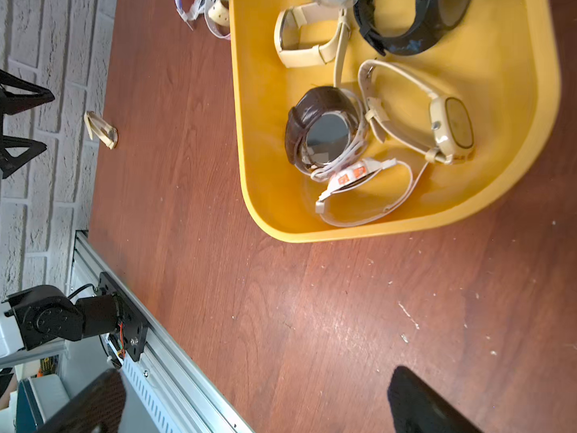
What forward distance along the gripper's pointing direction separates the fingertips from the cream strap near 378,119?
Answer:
Along the tool axis, the cream strap near 378,119 sits beyond the tool tip by 13.3 centimeters.
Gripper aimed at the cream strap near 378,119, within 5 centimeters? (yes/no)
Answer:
No
